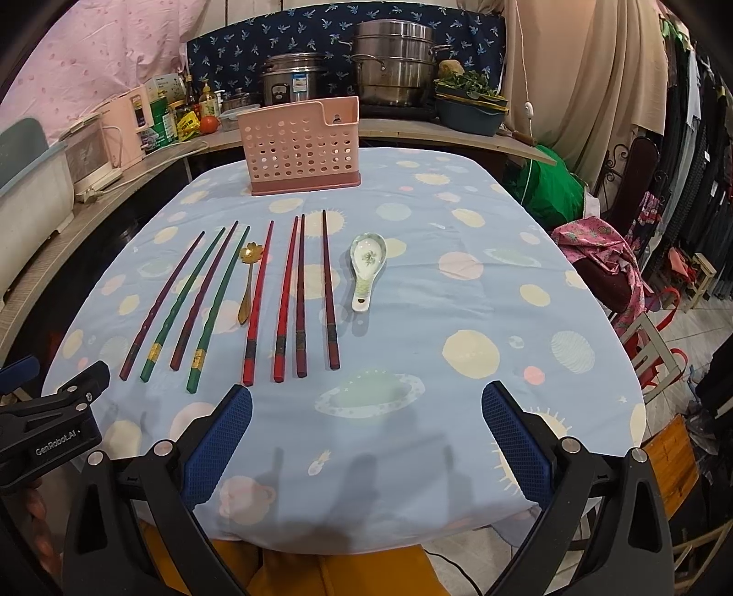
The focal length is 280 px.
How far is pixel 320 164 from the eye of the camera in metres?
0.397

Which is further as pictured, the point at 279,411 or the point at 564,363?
the point at 564,363

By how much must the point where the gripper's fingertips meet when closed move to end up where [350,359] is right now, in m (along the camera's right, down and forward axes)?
(-0.015, 0.002, 0.084)

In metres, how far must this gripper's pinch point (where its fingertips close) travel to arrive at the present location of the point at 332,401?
0.070

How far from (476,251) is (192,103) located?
4.042 ft

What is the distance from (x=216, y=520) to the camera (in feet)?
0.404

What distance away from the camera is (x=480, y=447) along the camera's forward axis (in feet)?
0.532

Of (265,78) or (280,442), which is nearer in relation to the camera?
(280,442)

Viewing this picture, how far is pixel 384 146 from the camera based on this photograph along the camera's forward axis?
0.667m

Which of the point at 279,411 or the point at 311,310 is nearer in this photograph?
the point at 279,411

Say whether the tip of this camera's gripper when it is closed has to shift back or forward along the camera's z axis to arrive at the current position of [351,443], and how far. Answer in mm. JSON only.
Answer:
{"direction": "forward", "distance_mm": 38}

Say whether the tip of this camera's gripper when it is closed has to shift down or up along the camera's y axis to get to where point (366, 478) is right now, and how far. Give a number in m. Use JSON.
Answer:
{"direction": "down", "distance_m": 0.067}

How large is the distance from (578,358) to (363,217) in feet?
0.972

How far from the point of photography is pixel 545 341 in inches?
8.59

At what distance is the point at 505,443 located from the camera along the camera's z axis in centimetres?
8.9

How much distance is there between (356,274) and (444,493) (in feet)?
0.640

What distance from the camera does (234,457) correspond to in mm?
155

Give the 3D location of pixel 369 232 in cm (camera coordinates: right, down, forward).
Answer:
(0.2, -9.0, 33.0)

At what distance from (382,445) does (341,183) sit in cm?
39.2

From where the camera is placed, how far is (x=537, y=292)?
0.855 feet

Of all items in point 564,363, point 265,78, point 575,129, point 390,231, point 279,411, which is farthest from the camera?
point 575,129

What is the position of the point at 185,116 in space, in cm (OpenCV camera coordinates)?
(-73.2, -76.5, 76.0)

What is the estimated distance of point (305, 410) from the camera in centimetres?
18.3

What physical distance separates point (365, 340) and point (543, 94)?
1307mm

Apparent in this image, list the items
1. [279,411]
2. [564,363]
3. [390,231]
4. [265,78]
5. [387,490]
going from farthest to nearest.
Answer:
[265,78] > [390,231] > [564,363] > [279,411] > [387,490]

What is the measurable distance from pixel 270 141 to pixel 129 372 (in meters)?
0.366

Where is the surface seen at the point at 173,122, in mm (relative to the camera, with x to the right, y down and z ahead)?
(-759, -723, 726)
